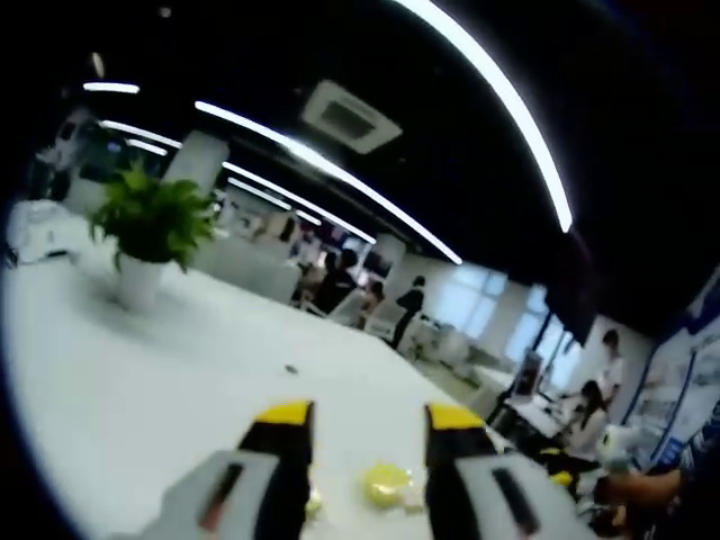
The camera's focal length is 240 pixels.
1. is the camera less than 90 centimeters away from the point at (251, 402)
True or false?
true
